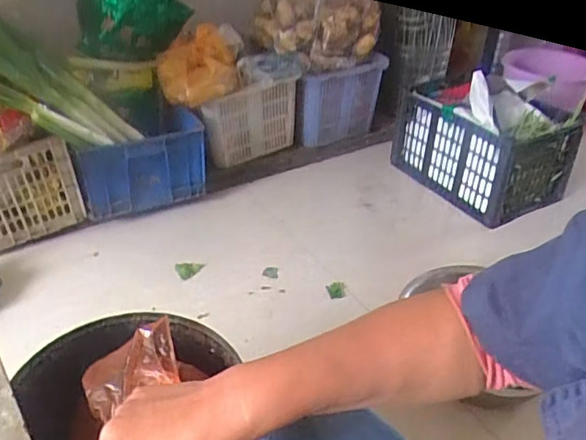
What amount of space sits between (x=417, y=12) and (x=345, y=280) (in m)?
1.202

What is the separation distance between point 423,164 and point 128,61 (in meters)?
0.933

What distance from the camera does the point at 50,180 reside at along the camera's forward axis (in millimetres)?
1403

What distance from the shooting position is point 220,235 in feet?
4.931

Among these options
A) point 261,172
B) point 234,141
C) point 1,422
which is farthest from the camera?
point 261,172

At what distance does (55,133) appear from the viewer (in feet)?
4.458

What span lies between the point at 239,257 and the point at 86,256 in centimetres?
40.3

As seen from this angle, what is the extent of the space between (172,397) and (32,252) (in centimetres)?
116.9

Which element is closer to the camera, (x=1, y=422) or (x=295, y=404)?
(x=295, y=404)

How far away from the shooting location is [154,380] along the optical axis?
0.673 meters

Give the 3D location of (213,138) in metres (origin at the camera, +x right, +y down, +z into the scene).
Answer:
(-0.237, -0.241, 1.633)

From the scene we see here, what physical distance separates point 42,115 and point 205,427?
115.0 cm

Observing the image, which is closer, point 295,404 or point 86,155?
point 295,404

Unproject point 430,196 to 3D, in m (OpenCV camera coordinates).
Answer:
(0.421, -0.073, 1.678)

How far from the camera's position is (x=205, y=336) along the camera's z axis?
29.94 inches

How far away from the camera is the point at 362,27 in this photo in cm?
191.9

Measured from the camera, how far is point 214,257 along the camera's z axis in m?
1.445

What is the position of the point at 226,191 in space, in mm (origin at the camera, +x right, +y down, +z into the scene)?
(-204, -89, 1691)

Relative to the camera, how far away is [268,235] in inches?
56.90

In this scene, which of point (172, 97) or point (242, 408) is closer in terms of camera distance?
point (242, 408)

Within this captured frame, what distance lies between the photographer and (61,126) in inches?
54.20

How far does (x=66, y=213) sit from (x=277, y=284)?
0.609 meters

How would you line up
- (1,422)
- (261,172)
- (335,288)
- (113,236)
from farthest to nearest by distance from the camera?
(261,172) → (113,236) → (335,288) → (1,422)
